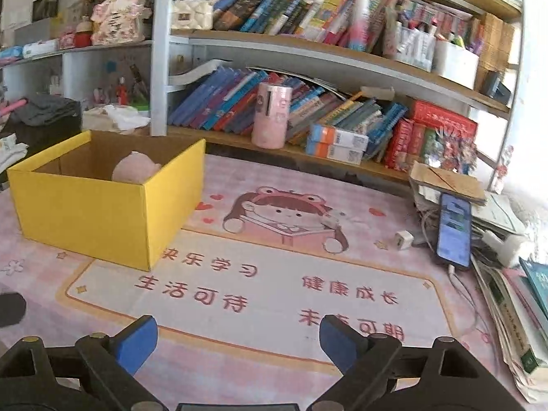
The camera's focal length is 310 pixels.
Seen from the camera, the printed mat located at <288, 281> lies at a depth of 40 centimetres.
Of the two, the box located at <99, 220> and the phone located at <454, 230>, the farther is the phone.
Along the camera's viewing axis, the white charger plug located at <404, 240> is 48 centimetres out.
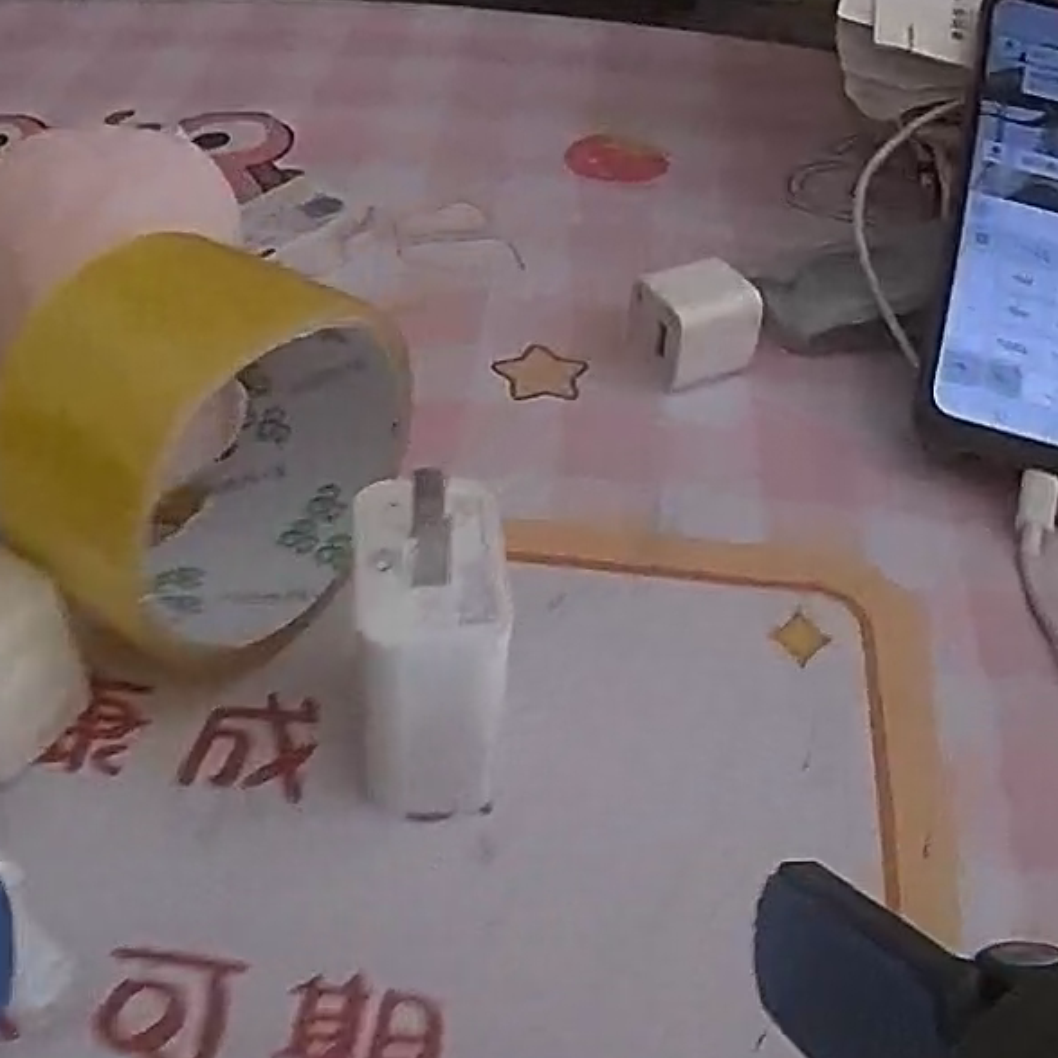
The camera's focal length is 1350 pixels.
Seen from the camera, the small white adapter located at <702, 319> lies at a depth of 35 centimetres.
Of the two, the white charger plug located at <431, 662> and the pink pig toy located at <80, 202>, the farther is the pink pig toy.
